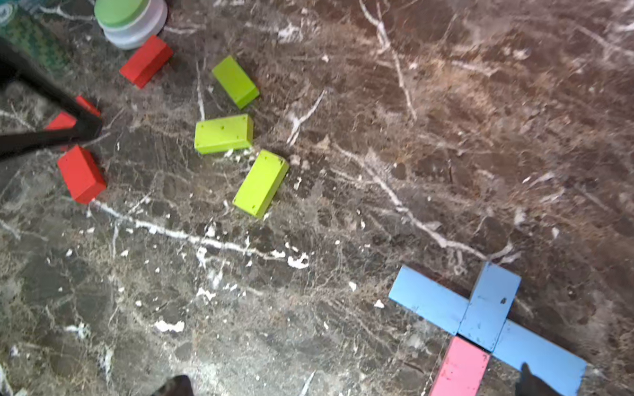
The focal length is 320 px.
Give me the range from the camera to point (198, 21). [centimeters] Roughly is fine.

44 cm.

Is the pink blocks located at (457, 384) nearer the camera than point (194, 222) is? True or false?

True.

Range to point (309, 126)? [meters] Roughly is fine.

0.35 m.

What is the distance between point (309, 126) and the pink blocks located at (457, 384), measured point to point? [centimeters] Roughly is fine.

26 cm.

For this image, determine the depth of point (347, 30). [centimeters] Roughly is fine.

38 cm.

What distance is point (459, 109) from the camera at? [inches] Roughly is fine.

12 in.

